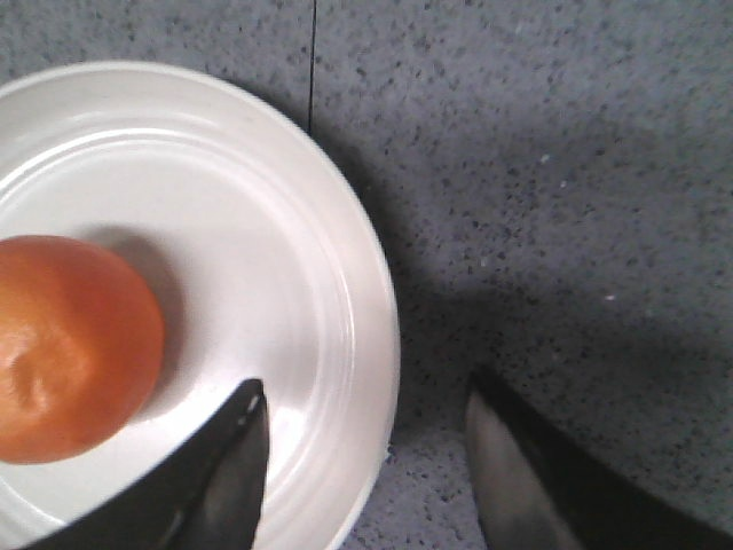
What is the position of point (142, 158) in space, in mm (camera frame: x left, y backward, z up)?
(84, -216, 39)

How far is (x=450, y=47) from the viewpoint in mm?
217

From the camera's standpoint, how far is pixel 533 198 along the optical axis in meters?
0.208

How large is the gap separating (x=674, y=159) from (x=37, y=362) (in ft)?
0.716

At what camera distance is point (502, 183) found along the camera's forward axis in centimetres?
21.0

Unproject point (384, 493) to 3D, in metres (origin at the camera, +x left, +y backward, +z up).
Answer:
(-0.008, -0.203, -0.083)

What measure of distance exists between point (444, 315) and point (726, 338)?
0.319ft

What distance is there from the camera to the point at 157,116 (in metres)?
0.210

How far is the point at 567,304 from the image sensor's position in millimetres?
203

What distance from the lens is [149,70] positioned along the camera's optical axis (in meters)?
0.197

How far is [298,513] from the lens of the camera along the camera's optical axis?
0.191 metres

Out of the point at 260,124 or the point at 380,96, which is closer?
the point at 260,124

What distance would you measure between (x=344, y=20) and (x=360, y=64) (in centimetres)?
2.0

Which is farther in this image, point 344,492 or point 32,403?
point 344,492

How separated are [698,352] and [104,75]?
0.230 m

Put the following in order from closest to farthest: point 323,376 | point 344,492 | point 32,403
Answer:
point 32,403 → point 344,492 → point 323,376

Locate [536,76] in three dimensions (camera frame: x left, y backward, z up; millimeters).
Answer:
(-65, -213, 70)

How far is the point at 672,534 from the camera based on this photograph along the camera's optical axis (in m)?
0.061

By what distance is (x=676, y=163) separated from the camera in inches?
8.10

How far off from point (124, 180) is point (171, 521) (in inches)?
6.98

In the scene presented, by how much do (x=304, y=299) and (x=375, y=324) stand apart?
33 mm

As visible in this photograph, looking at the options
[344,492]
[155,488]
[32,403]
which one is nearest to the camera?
[155,488]

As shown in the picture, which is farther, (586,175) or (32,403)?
(586,175)
